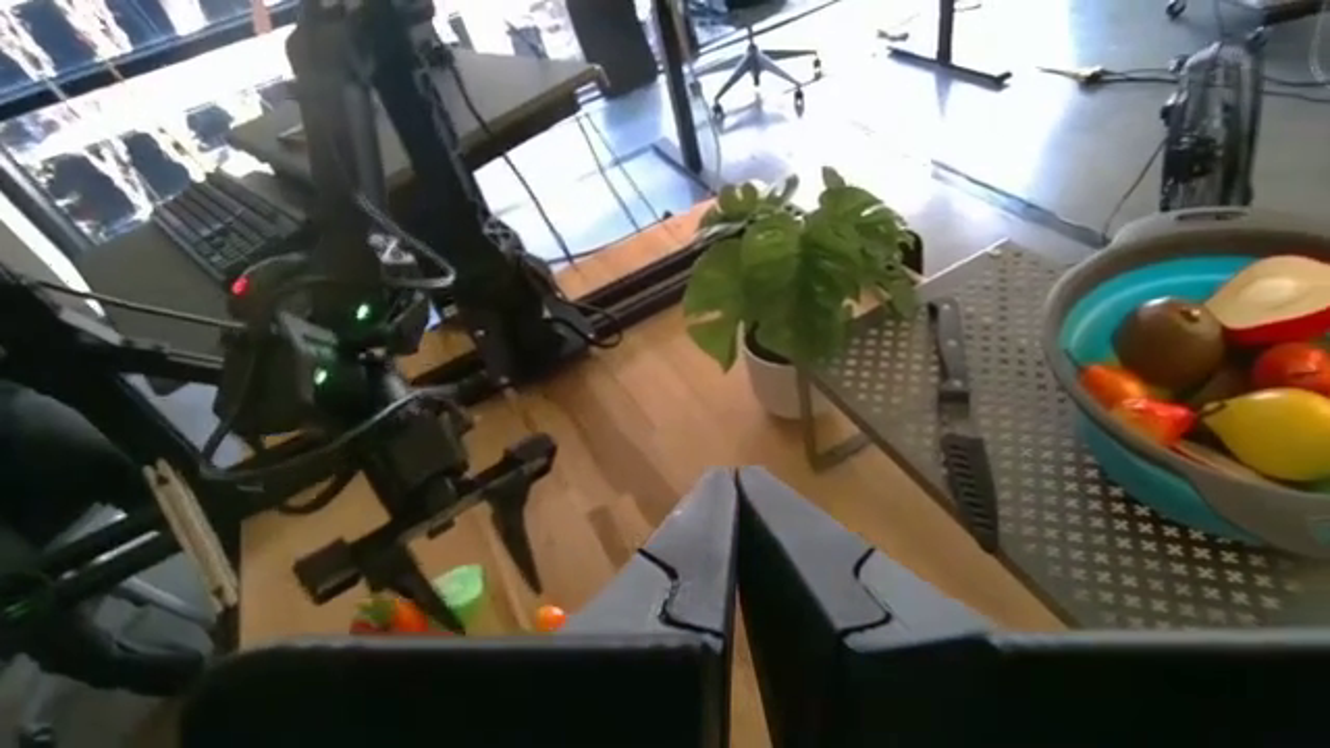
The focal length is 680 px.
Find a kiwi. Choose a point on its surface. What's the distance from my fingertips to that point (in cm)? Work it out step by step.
Where the fingertips would meet: at (742, 487), depth ≈ 10.9 cm
Kiwi: at (1168, 341), depth ≈ 35.1 cm
Forward = object depth − fingertip depth = 35.1 − 10.9 = 24.2 cm
Right of the fingertips ≈ 24.8 cm
Down from the fingertips ≈ -3.5 cm
Total distance = √(forward² + right² + down²) = √(24.2² + 24.8² + (-3.5)²) = 34.8 cm
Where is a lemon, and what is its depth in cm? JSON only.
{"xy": [1270, 433], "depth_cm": 31.6}
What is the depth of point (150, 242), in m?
1.118
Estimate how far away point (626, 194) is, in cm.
287.5
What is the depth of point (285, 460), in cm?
71.0
